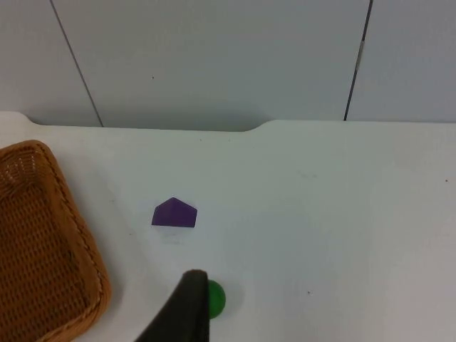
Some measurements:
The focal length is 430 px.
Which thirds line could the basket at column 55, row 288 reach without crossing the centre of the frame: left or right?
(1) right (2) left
(2) left
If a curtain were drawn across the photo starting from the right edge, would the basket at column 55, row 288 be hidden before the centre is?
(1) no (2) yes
(1) no
